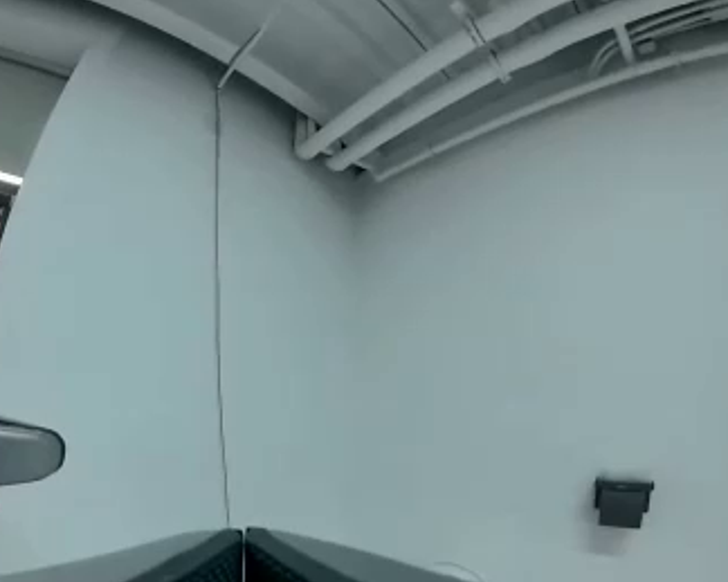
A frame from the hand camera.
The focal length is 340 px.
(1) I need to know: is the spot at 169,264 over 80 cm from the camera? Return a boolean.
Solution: True
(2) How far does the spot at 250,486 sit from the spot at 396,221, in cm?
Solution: 147.5 cm
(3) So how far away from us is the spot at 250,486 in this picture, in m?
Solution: 1.067 m
